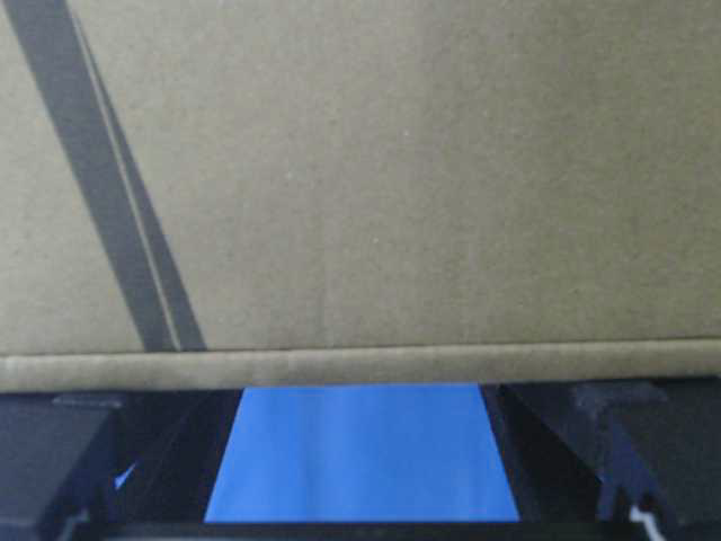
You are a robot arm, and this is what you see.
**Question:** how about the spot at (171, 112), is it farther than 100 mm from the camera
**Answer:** No

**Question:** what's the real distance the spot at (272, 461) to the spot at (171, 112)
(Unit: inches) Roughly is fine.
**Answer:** Approx. 14 in

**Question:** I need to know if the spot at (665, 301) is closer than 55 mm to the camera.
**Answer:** No

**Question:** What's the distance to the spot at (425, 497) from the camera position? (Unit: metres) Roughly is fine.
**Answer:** Approx. 0.41 m

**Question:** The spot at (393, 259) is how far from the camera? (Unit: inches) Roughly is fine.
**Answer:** Approx. 4 in

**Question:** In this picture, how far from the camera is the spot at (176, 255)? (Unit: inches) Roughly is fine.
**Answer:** Approx. 4 in

